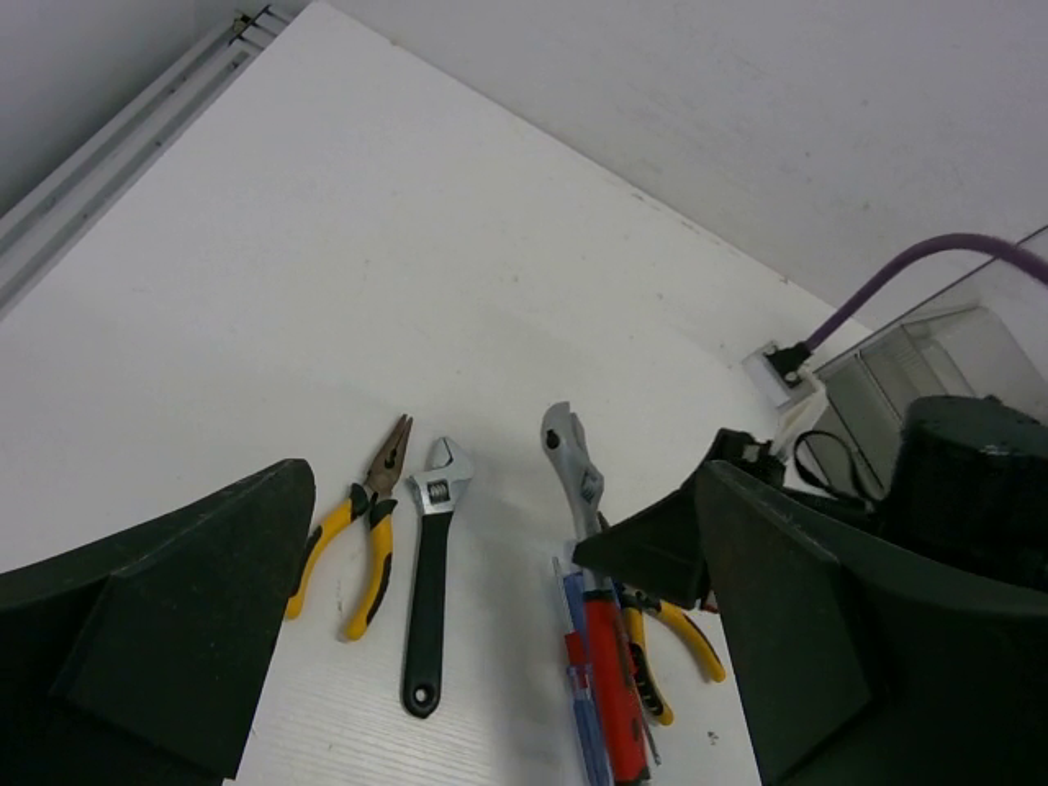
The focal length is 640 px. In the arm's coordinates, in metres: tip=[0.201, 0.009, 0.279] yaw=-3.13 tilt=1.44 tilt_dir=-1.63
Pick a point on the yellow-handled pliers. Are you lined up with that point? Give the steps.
Yellow-handled pliers: at (383, 474)
Spot straight below the gripper: (311, 657)
Gap right in the picture ≈ 0.028 m
Gap up in the picture ≈ 0.121 m
Picture right, in the arm's axes = (cos(yaw), sin(yaw)) = (cos(-3.13), sin(-3.13)) = (-1.000, -0.012)
Picture up, in the arm's axes = (-sin(yaw), cos(yaw)) = (0.012, -1.000)
Move = gap right × picture right + gap up × picture up = 0.028 × (-1.000, -0.012) + 0.121 × (0.012, -1.000) = (-0.027, -0.121) m
Goal = tip + move = (0.201, 0.009) + (-0.027, -0.121) = (0.174, -0.112) m
Distance to move = √((-0.027)² + (-0.121)²) = 0.124 m
Lined up (within 0.02 m)? 0.124 ≥ 0.02, so no
